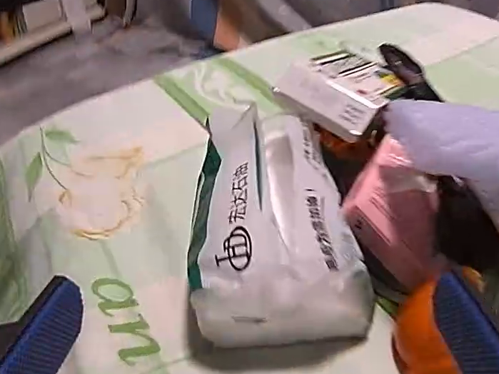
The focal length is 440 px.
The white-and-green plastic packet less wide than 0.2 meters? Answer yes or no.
Yes.
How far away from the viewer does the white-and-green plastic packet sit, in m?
About 0.214 meters.
